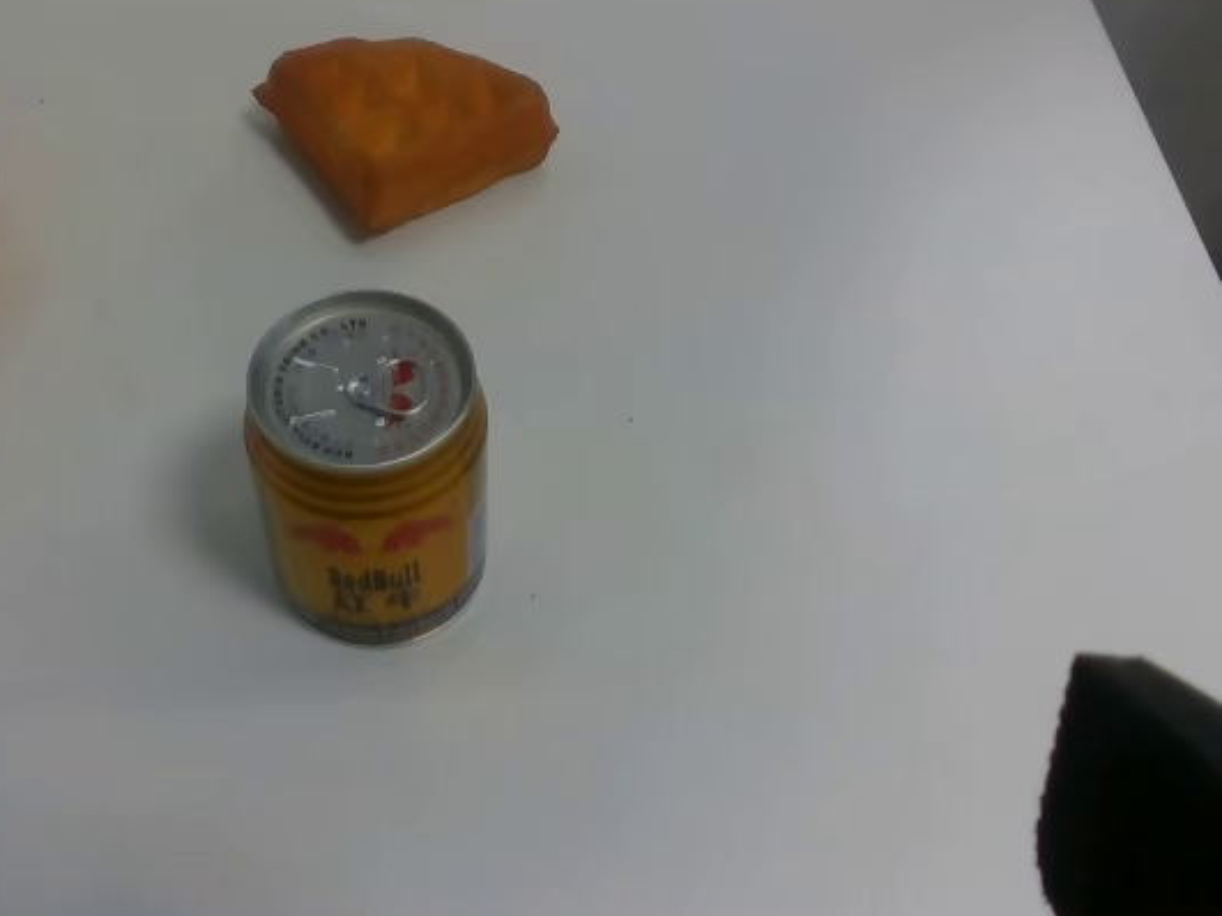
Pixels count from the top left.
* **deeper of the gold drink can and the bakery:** The bakery
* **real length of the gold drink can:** 10.3 centimeters
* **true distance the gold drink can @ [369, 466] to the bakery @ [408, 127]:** 19.0 centimeters
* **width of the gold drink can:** 6.1 centimeters
